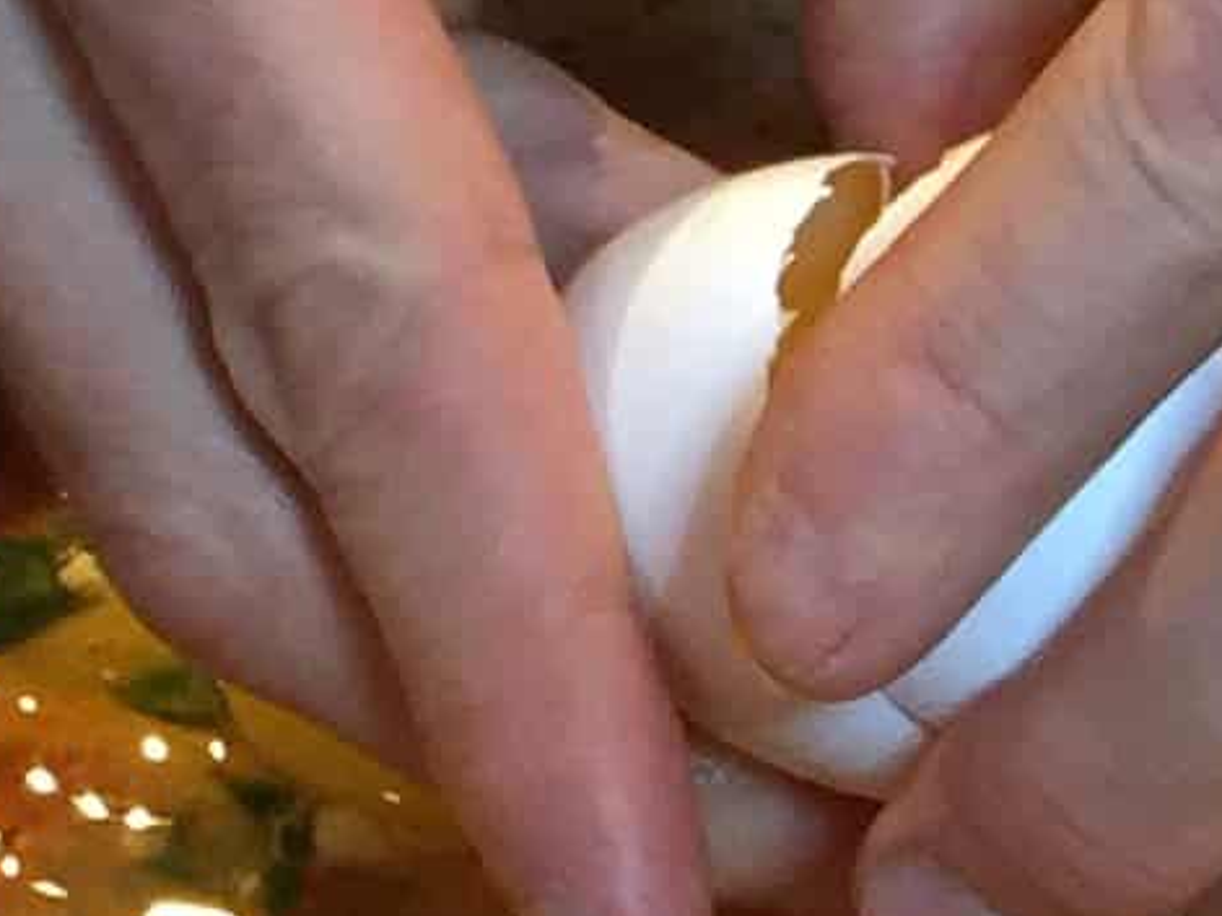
How wide is the cracked eggshell at (709, 411), for grasping purposes, in inches? Number only.

1.8

What's the z-distance of the cracked eggshell at (709, 411) from the camera, in inches? Number only.

17.7

